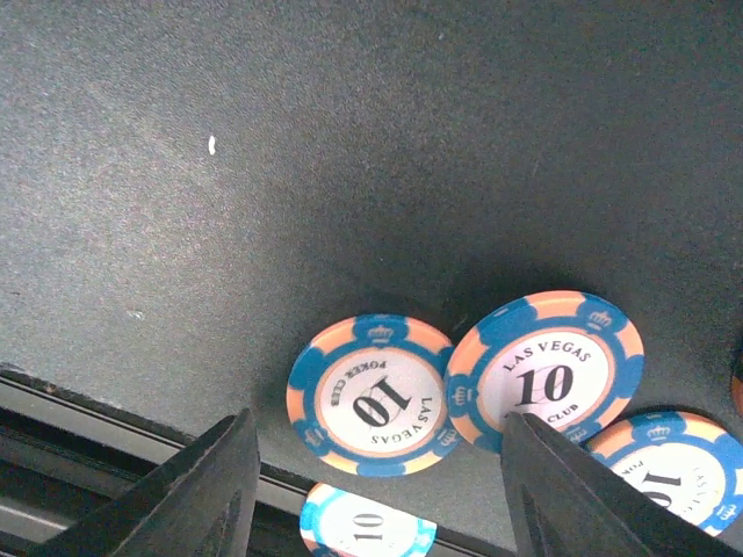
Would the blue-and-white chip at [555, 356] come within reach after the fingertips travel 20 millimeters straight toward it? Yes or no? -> No
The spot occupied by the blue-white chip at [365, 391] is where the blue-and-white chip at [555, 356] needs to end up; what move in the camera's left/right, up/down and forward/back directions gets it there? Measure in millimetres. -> Left 38 millimeters, down 8 millimeters, forward 7 millimeters
